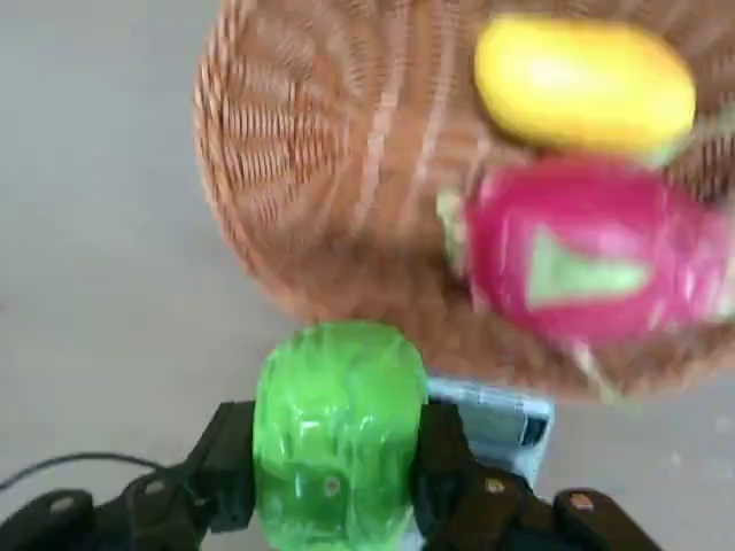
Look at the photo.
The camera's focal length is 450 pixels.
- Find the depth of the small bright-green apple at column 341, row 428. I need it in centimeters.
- 11.1 centimeters
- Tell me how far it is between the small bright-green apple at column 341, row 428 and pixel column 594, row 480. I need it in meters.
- 0.308 meters
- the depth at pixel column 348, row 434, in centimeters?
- 11.1 centimeters
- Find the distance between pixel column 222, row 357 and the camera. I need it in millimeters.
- 328 millimeters
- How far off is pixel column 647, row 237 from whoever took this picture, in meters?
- 0.181 meters
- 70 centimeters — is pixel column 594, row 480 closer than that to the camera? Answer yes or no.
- yes
